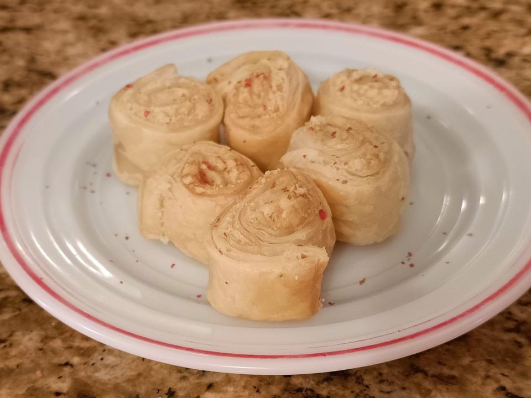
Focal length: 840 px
Input: Judging by the image, how wide do you think the pastry roll at (270, 250) is in metres? No need to be exact. Just the number.
Output: 0.05
